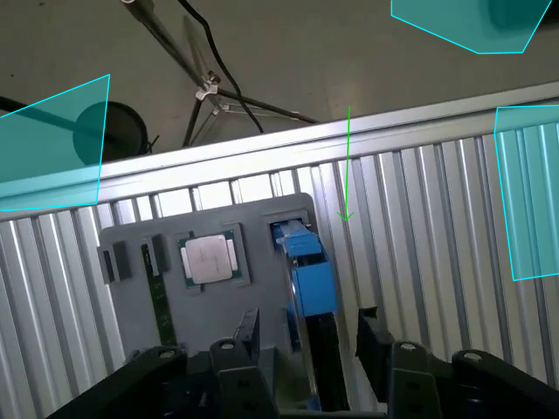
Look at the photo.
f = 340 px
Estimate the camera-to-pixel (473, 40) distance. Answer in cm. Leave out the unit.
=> 111.0
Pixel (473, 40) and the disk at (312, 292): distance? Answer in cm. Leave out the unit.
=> 127.1
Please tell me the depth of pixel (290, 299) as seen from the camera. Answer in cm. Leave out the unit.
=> 32.8
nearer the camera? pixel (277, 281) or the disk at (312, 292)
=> disk at (312, 292)
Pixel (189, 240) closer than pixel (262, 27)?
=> yes
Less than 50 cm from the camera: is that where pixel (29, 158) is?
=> no
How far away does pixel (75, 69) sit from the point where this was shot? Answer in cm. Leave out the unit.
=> 110.9
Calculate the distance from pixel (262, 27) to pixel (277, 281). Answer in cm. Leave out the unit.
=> 101.4
